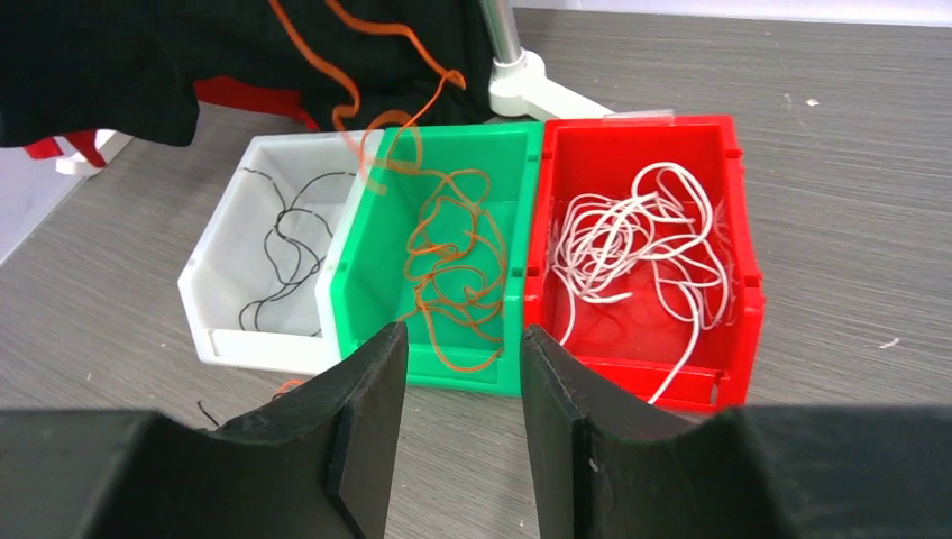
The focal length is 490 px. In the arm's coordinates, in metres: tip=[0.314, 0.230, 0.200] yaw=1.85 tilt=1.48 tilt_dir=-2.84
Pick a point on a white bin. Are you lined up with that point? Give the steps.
White bin: at (229, 277)
Going straight down, the gripper lands at: (531, 469)
Error right in the picture ≈ -0.213 m
Error up in the picture ≈ 0.137 m
Picture right, in the arm's axes = (cos(yaw), sin(yaw)) = (cos(1.85), sin(1.85)) = (-0.276, 0.961)
Picture up, in the arm's axes = (-sin(yaw), cos(yaw)) = (-0.961, -0.276)
Move = error right × picture right + error up × picture up = -0.213 × (-0.276, 0.961) + 0.137 × (-0.961, -0.276) = (-0.073, -0.243) m
Goal = tip + move = (0.314, 0.230) + (-0.073, -0.243) = (0.241, -0.013) m
Length of the move = √((-0.073)² + (-0.243)²) = 0.254 m
Lined up (within 0.02 m)? 0.254 ≥ 0.02, so no
